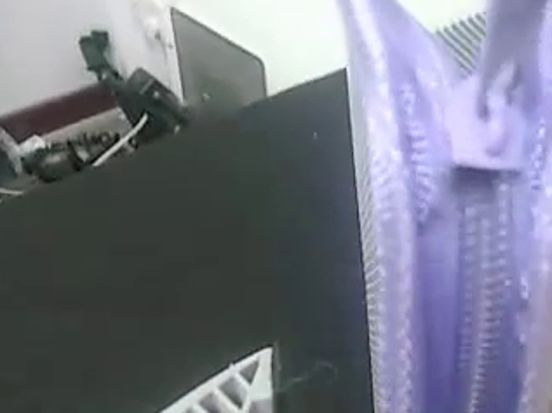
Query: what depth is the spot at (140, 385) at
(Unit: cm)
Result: 35.6 cm
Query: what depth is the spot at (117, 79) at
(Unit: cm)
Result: 181.0 cm
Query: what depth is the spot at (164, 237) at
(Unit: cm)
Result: 44.3 cm
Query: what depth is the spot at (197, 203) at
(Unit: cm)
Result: 46.7 cm
